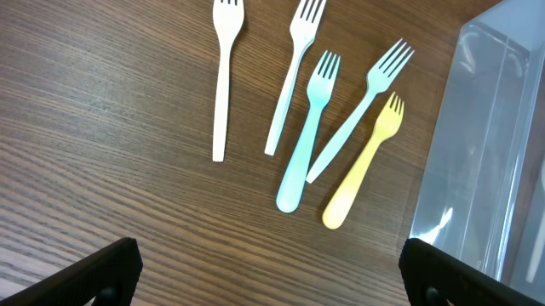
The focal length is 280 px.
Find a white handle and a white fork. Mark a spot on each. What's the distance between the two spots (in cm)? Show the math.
White handle: pixel (283, 106), depth ~ 26.2 cm
White fork: pixel (227, 14), depth ~ 24.6 cm
Offset across the image ~ 9.5 cm
Depth offset = 26.2 - 24.6 = 1.6 cm
Distance = sqrt(offset across the image**2 + depth offset**2) = sqrt(9.5**2 + 1.6**2) = 9.6 cm
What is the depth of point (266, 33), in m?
0.268
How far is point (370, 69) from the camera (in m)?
0.295
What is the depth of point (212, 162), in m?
0.247
